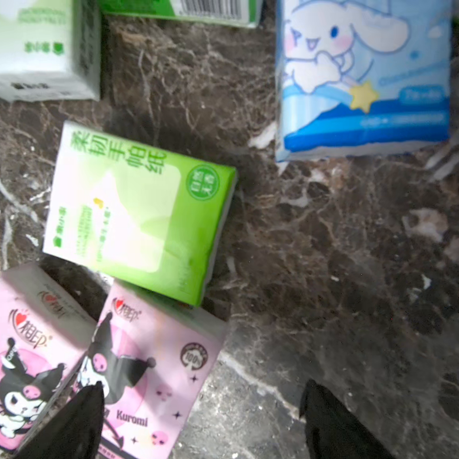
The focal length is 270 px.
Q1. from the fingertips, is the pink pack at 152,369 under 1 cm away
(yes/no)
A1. no

